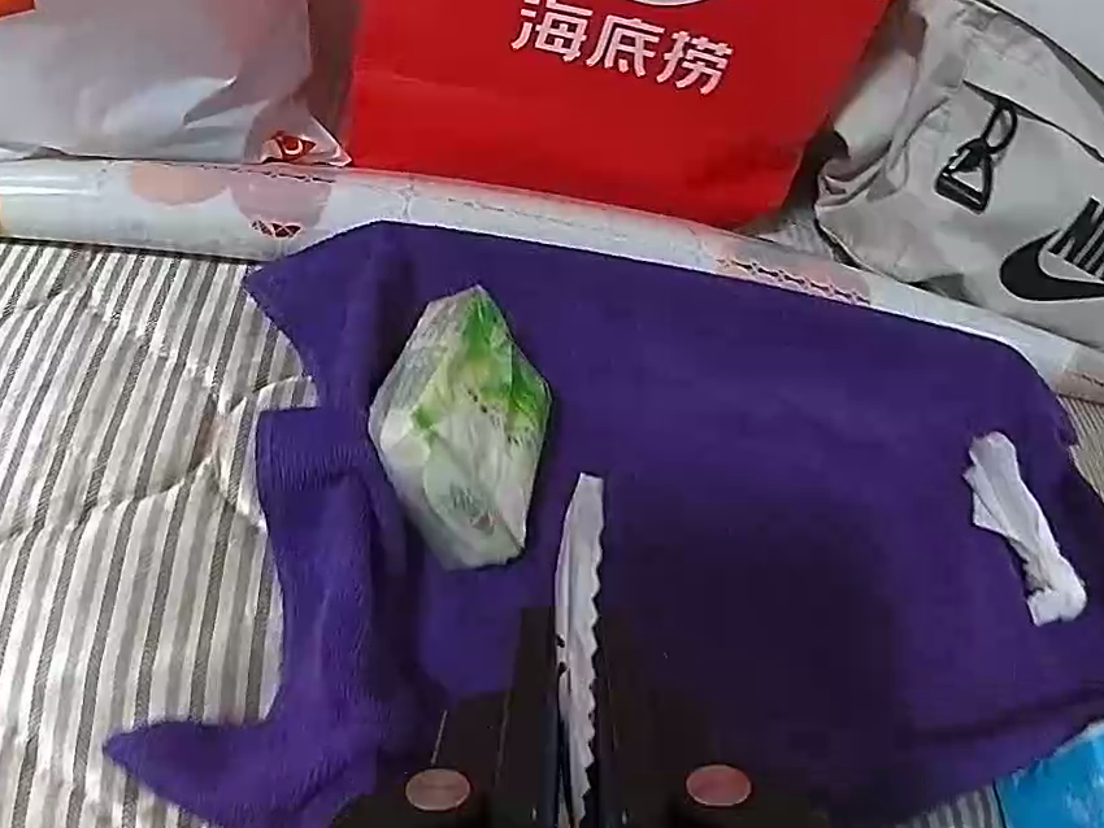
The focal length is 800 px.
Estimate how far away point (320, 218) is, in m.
0.28
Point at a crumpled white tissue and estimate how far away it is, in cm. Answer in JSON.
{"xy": [1017, 527], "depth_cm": 30.9}
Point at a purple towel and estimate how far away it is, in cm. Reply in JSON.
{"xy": [751, 462], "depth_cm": 30.9}
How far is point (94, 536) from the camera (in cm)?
21.4
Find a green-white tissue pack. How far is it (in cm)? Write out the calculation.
Pixel: (468, 436)
Edges: (413, 333), (525, 538)
Apparent span = √((525 - 413)² + (538 - 333)²) = 234 px
Physical span ≈ 6.9 cm
Depth = focal length · physical span / apparent span = 800 · 6.9 / 234 = 23.6 cm
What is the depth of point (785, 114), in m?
0.35
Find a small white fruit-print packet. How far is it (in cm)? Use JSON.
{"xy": [578, 566], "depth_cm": 12.0}
